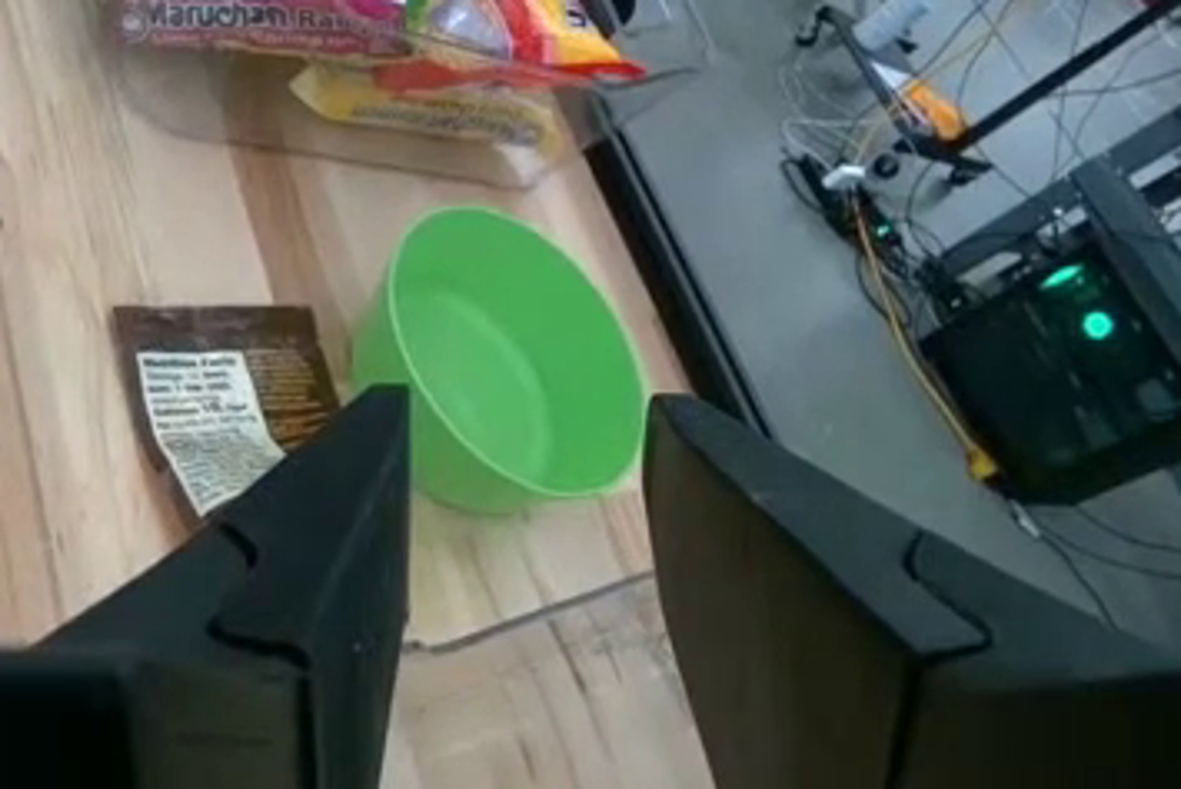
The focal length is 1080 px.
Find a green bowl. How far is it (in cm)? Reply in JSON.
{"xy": [487, 327], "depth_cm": 45.3}
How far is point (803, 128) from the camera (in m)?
3.26
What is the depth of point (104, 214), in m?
0.37
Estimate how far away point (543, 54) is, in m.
0.45
